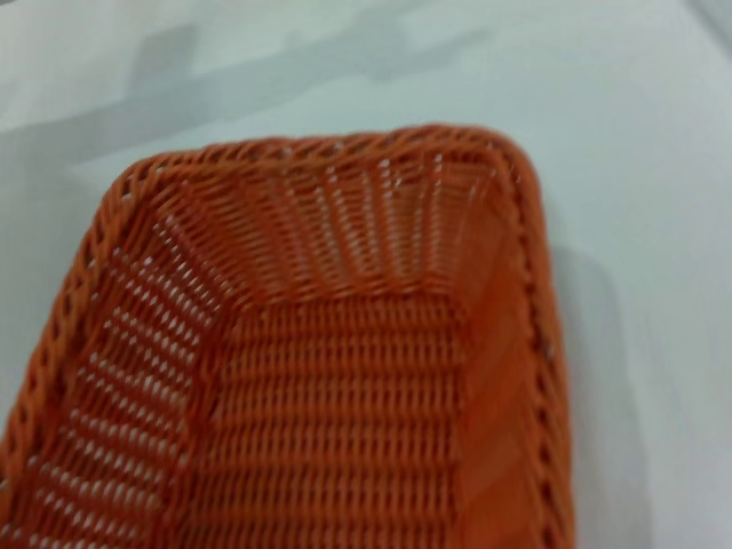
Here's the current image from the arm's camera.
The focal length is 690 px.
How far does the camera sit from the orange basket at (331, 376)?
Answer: Around 330 millimetres
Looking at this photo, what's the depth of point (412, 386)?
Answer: Around 320 millimetres
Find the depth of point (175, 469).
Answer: Around 316 millimetres
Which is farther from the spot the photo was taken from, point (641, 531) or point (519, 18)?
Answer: Point (519, 18)
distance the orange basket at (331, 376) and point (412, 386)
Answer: Around 40 millimetres
